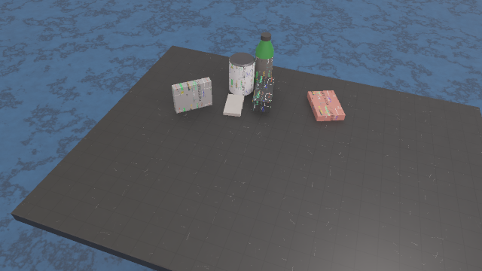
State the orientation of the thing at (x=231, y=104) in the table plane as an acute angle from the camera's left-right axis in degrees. 82 deg
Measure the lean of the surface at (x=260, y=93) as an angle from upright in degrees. 90 deg
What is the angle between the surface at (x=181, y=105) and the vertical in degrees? 0 deg
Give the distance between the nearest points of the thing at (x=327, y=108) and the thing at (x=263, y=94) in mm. 104mm
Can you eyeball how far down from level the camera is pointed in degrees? 44 deg
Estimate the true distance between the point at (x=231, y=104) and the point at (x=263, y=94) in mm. 97mm
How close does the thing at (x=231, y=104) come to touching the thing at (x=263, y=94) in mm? 29mm
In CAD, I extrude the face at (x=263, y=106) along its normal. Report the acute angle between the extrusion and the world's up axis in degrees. 90 deg
